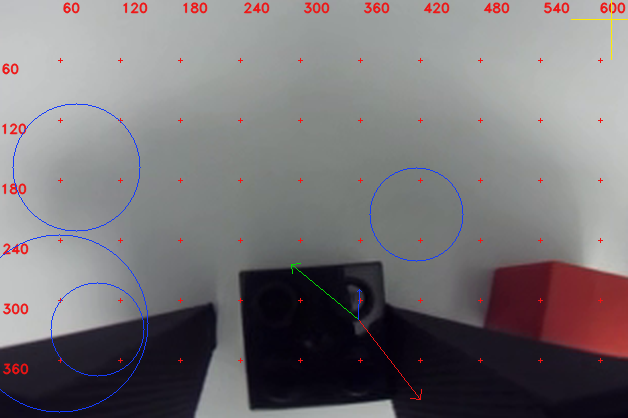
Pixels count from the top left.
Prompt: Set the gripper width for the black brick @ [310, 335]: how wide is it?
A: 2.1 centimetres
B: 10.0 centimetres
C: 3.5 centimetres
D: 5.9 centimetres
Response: C: 3.5 centimetres

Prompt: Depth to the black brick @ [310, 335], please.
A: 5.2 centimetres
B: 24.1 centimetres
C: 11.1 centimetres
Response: C: 11.1 centimetres

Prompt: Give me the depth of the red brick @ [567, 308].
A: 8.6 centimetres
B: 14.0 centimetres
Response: A: 8.6 centimetres

